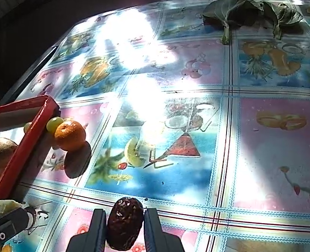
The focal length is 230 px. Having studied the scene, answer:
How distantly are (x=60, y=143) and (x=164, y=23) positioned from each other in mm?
339

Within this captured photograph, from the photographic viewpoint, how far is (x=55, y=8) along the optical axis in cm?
133.0

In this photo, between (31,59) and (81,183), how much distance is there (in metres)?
1.78

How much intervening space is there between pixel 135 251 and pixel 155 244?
0.09m

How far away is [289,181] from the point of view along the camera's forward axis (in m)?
0.16

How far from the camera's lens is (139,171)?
0.708ft

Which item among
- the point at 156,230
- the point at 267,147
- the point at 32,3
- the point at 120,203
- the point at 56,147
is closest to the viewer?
the point at 156,230

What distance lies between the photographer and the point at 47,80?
0.45 meters

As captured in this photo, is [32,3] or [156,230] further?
[32,3]

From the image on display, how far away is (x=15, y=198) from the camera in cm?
23.8

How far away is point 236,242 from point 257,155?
0.261 ft

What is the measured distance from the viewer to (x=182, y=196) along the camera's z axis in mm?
185

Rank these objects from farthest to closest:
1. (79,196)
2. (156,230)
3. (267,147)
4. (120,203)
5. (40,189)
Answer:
1. (40,189)
2. (79,196)
3. (267,147)
4. (120,203)
5. (156,230)

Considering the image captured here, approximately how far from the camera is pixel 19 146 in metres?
0.26

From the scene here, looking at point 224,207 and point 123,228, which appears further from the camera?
point 224,207

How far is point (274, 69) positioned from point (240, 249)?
8.64 inches

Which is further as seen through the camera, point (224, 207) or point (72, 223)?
point (72, 223)

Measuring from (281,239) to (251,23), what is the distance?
36.4 centimetres

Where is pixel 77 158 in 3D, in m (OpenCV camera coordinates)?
(-0.089, 0.036, 0.254)

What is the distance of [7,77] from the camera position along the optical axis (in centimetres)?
175.7

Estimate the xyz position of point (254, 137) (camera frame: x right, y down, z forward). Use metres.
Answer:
(0.094, 0.008, 0.204)

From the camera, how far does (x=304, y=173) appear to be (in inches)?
6.43

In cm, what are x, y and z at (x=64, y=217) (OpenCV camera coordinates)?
(-8.8, 8.9, 20.0)
